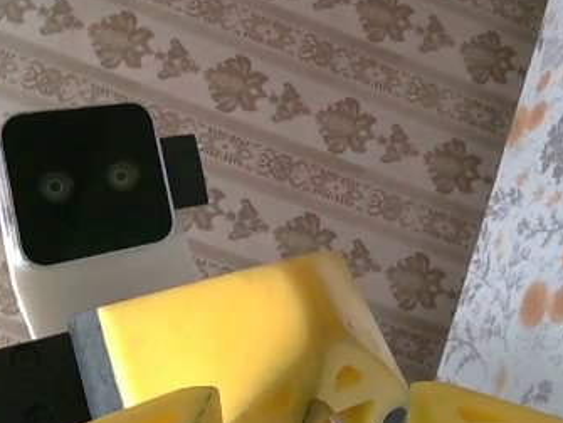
The 3D distance between the spot at x=446, y=161 and the spot at x=434, y=83 comes to 96 mm.
The difference in camera distance, the spot at x=469, y=10 minus the spot at x=555, y=91, is 165 mm.
From where the picture was taken, the spot at x=446, y=161 is about 768 mm away.
Out of the spot at x=98, y=405 and the spot at x=434, y=83, closest to the camera is the spot at x=98, y=405.
